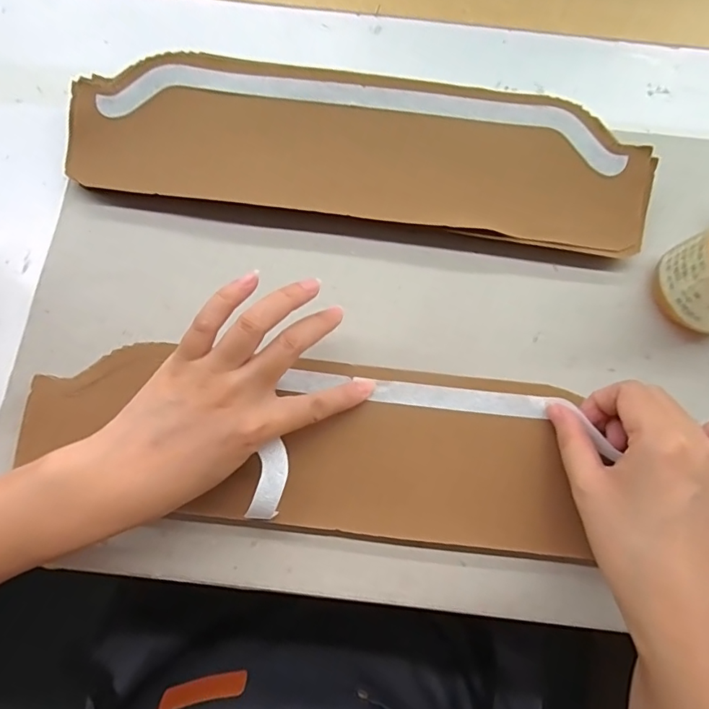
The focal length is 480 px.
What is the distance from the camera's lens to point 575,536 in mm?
291

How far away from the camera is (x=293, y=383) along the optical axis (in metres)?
0.327

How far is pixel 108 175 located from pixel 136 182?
0.075 ft

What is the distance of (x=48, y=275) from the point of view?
13.83 inches

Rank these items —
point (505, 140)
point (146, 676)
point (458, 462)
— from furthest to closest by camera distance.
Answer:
point (146, 676) > point (505, 140) > point (458, 462)

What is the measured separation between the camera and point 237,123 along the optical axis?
36.3cm

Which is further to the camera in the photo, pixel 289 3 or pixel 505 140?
pixel 289 3

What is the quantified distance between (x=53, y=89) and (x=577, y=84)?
43.2 cm

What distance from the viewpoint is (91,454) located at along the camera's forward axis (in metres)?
0.253

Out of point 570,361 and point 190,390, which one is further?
point 570,361

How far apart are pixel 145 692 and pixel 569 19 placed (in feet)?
2.162

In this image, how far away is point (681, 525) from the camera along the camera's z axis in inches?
9.29

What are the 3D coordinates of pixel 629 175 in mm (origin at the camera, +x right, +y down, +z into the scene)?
(197, -129, 346)

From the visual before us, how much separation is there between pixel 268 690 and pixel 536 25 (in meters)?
0.575

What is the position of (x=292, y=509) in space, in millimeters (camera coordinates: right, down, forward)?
(-39, 98, 305)

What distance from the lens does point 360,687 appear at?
14.01 inches

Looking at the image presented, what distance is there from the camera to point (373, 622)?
42.0 cm

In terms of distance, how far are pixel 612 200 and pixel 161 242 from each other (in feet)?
1.090

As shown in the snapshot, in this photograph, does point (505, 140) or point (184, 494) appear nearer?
point (184, 494)

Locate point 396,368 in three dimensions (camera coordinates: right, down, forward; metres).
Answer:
(0.030, 0.010, 0.344)

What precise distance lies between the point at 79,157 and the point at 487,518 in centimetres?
38.9

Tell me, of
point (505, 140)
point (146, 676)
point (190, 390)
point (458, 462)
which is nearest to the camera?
point (190, 390)

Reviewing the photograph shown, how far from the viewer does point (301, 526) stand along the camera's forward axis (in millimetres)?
304
